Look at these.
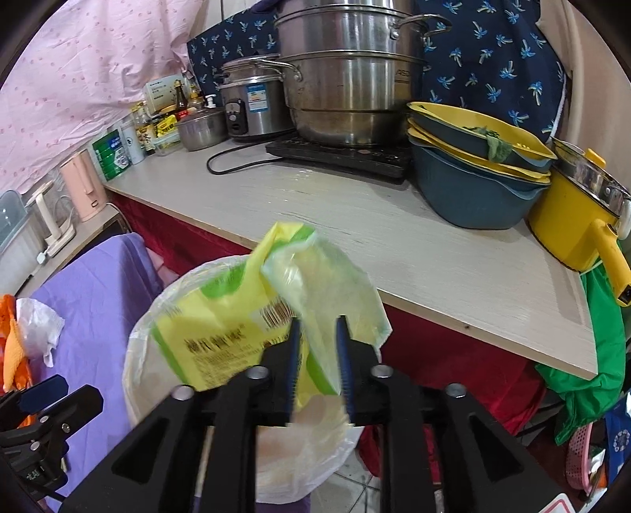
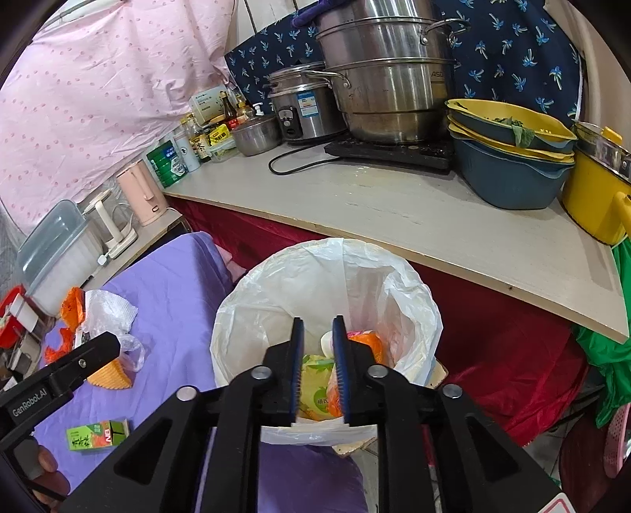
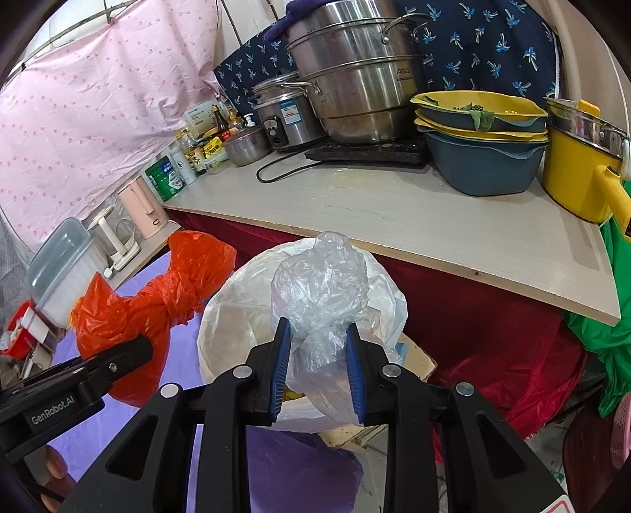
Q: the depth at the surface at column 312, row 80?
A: 0.379 m
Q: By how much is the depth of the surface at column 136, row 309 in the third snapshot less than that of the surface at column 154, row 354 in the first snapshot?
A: 0.097 m
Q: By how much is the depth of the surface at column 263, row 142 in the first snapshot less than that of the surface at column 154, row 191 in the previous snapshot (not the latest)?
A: 0.145 m
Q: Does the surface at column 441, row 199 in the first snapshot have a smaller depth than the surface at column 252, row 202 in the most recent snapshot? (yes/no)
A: yes
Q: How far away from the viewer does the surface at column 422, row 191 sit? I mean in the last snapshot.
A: 0.355 m
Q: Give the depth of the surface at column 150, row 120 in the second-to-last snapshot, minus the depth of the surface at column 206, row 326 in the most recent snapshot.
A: 0.455 m
